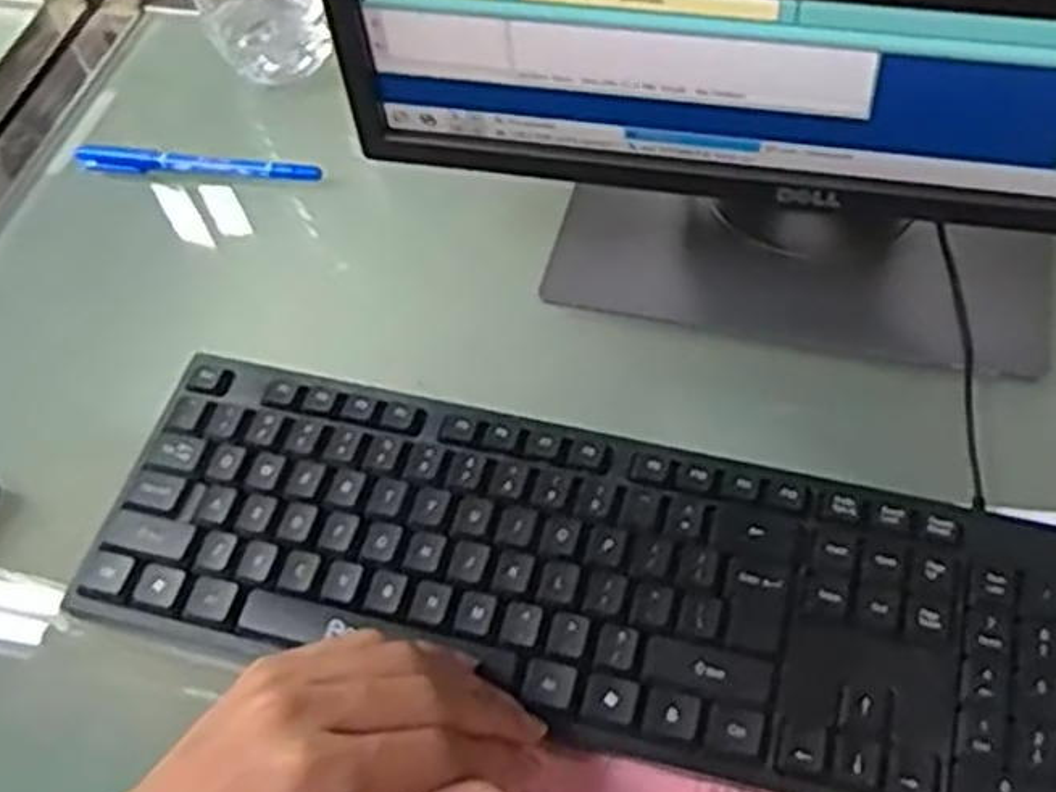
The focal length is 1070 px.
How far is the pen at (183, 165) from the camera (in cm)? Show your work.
Edge pixels: (72, 156), (323, 175)
Real size across the view ≈ 14.1 cm
Size in pixels = √((323 − 72)² + (175 − 156)²) = 252 px
Distance from the camera = focal length × real size / size in pixels = 1070 × 14.1 / 252 = 59.9 cm
